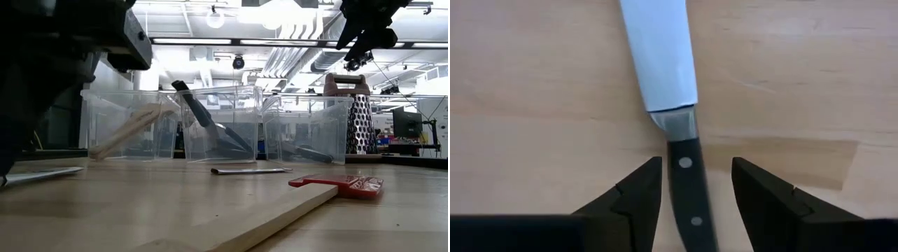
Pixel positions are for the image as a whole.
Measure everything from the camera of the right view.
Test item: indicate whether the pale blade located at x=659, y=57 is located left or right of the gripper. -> Left
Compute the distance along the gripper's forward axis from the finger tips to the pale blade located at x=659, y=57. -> Around 0.006 metres
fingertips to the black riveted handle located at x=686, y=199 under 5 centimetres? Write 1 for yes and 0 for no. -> 1
